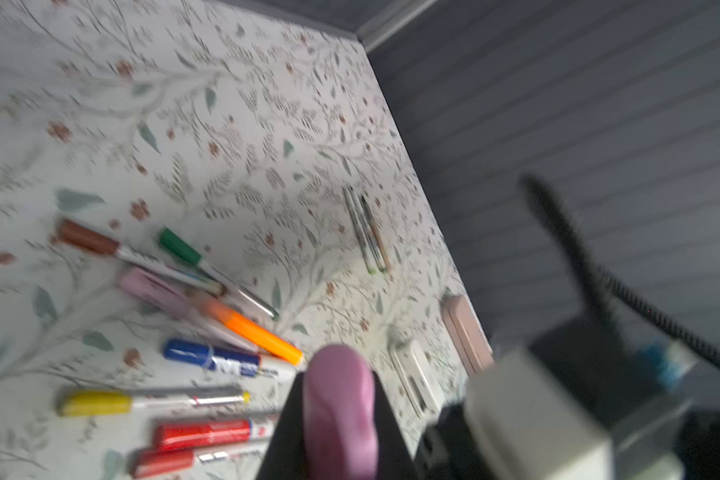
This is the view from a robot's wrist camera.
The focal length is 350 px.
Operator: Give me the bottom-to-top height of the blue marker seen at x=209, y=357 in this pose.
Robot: about 1.9 cm
